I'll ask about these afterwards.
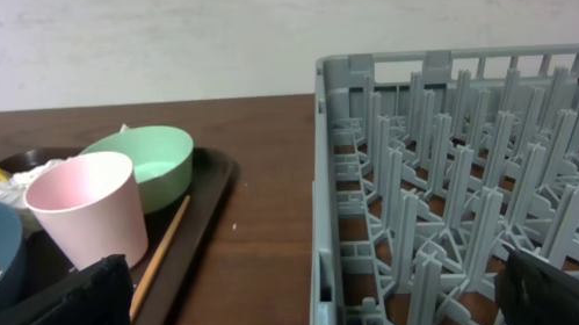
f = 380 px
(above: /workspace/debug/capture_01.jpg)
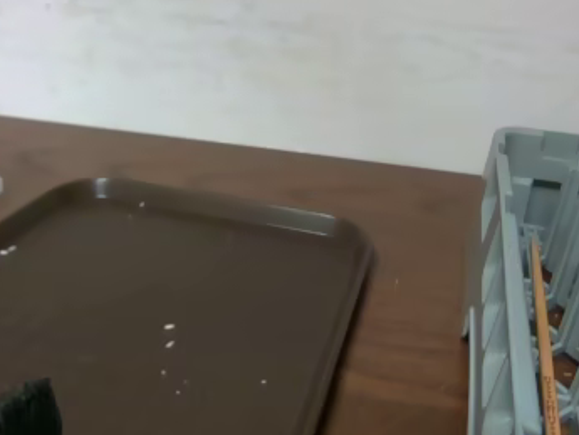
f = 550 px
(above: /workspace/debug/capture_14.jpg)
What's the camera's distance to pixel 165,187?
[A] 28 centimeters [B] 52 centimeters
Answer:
[B] 52 centimeters
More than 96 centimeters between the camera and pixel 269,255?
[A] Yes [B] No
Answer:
[B] No
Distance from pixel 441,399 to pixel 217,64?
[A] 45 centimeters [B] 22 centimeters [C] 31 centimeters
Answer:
[A] 45 centimeters
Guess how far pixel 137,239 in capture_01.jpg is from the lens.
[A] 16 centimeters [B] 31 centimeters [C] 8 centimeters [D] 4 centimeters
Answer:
[B] 31 centimeters
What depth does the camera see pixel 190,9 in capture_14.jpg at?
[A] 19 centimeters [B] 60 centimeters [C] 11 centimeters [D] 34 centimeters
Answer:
[B] 60 centimeters
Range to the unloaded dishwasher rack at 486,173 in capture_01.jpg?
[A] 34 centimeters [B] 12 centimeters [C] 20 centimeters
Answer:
[A] 34 centimeters
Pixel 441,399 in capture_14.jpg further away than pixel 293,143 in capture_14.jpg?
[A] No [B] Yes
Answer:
[A] No
